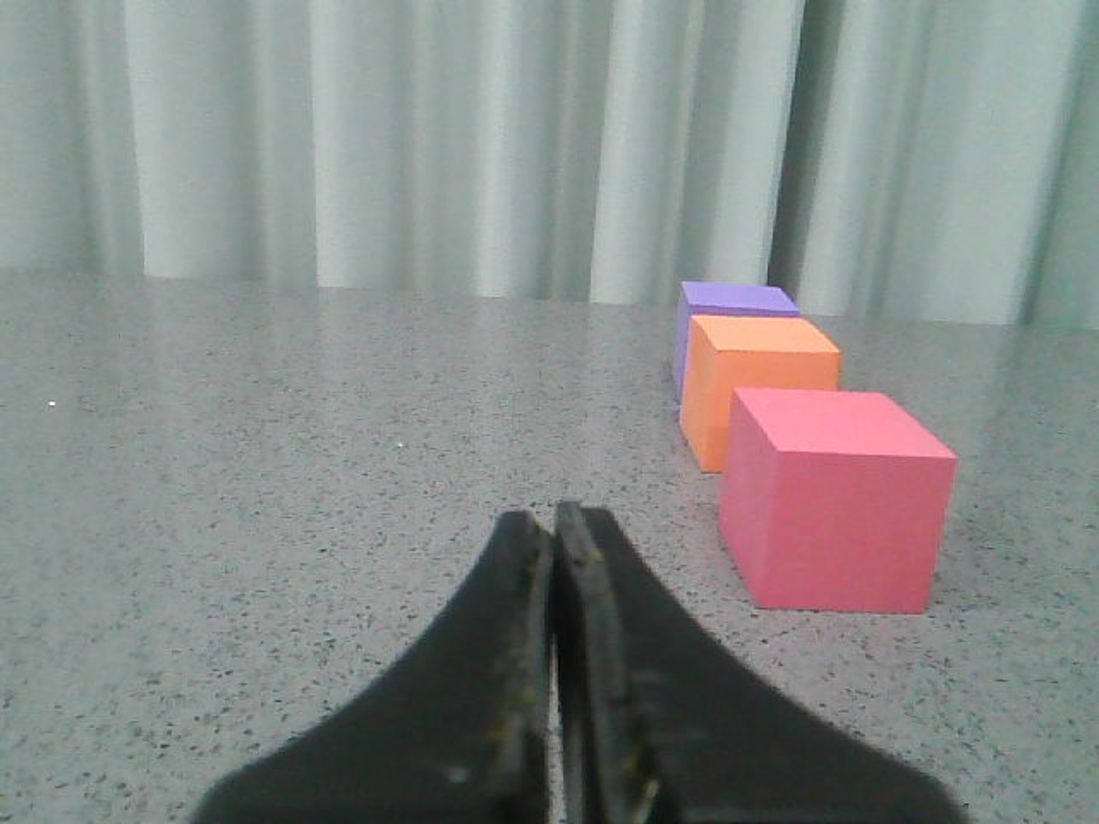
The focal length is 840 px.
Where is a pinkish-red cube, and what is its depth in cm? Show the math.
Pixel: (837, 481)
Edges: (722, 496), (947, 505)
Size in pixels = sqrt((947 - 722)^2 + (505 - 496)^2) = 225 px
Physical size: about 8.2 cm
Depth = focal length * physical size / size in pixels = 840 * 8.2 / 225 = 30.6 cm
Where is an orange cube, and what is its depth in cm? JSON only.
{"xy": [780, 352], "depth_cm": 38.0}
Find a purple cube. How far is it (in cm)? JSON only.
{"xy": [699, 299], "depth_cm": 47.8}
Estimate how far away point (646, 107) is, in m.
0.66
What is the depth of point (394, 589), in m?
0.29
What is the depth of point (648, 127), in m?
0.67
